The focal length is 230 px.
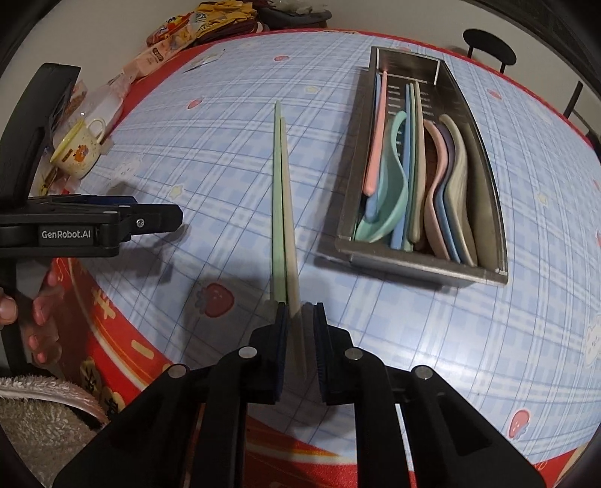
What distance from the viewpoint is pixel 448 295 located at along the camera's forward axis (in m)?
0.123

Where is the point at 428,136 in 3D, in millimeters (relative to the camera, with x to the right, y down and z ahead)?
(114, -100, 164)

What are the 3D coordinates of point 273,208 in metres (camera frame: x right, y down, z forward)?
(-0.019, -0.030, 0.166)

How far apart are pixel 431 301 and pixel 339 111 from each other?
0.632 feet

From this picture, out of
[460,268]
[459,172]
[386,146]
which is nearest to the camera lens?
[460,268]

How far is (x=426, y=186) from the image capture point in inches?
5.63

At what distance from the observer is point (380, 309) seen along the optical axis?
129 mm

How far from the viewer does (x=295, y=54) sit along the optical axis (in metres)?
0.283

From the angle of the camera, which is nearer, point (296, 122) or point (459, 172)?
point (459, 172)

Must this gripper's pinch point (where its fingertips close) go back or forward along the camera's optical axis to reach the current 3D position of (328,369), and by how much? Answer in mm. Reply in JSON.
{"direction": "back", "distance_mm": 59}

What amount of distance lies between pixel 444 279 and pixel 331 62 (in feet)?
1.070

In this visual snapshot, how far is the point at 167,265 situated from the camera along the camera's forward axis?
16.5 centimetres

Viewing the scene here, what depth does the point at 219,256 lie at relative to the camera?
16.0 cm

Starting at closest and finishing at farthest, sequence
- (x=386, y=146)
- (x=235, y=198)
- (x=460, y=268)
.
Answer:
(x=460, y=268) → (x=386, y=146) → (x=235, y=198)

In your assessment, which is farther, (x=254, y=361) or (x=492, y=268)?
(x=492, y=268)

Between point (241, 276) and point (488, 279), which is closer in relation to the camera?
point (488, 279)

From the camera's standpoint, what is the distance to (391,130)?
15.5 centimetres

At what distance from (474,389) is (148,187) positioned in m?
0.338

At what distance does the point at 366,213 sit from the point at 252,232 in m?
0.079

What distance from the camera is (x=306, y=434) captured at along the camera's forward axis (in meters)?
0.106

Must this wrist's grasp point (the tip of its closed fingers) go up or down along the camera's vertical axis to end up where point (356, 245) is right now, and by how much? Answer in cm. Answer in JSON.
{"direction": "up", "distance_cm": 3.8}

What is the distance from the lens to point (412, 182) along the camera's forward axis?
0.146 metres

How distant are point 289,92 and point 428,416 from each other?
30.2 cm

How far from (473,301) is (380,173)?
0.353 ft

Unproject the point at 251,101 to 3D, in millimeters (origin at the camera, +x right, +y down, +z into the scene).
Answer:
(-57, -179, 234)

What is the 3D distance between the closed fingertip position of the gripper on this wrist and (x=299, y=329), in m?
0.012

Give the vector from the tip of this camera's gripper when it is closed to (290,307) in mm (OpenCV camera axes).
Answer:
(-7, -1, 9)
